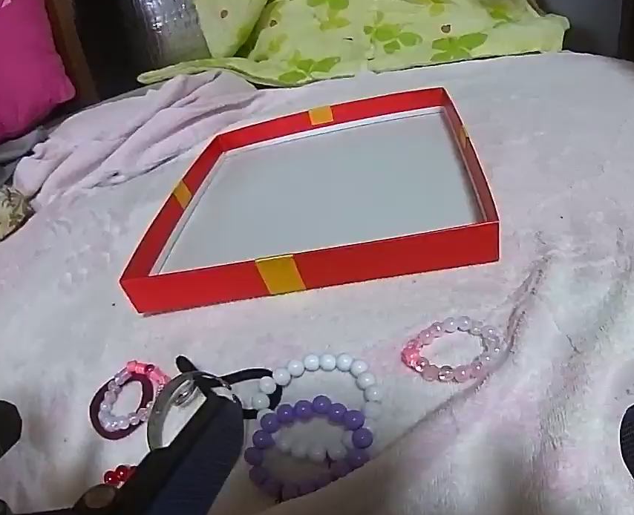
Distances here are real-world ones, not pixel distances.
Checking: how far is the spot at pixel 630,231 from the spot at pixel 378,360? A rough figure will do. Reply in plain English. I'd say 8 inches.
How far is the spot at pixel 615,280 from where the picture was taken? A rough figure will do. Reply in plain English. Estimated at 9 inches.
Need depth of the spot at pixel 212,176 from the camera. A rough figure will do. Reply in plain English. Maybe 19 inches.
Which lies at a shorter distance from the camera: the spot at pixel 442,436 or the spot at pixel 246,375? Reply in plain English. Looks like the spot at pixel 442,436.
